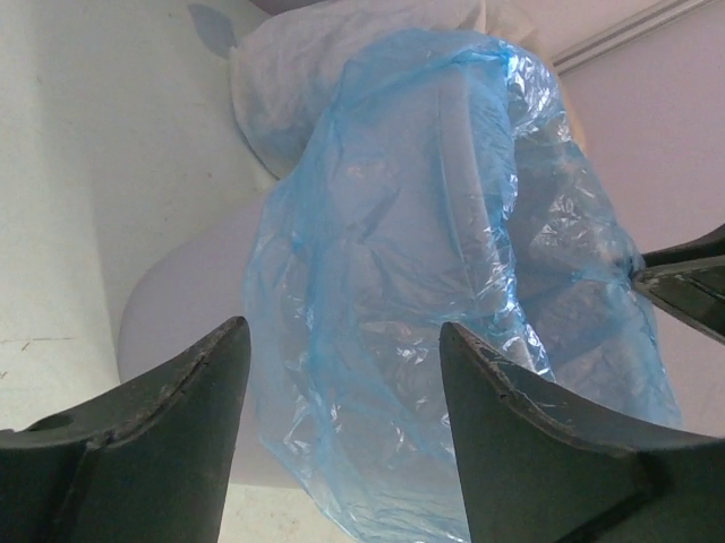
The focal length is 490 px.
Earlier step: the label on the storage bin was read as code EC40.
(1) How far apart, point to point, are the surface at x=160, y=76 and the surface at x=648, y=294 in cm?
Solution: approx 42.1 cm
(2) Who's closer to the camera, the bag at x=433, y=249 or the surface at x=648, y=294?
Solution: I'd say the bag at x=433, y=249.
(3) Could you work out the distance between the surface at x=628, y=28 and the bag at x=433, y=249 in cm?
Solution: About 85.4 cm.
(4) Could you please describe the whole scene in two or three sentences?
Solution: A crinkled, translucent blue plastic bag fills the middle of the view, with a whitish bag-like item behind it and a smooth, pale rounded surface below. Two dark gripper fingers reach in from the bottom of the photo, and another dark, pointed object touches the blue plastic at the right. The background is a pale, off-white surface with a few marks on the left and a plain pinkish-grey area on the right.
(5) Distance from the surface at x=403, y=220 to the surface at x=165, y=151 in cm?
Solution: They're about 29.8 cm apart.
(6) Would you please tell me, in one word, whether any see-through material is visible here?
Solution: Yes
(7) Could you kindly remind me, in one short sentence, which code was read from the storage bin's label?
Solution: The code read from the storage bin's label was EC40.
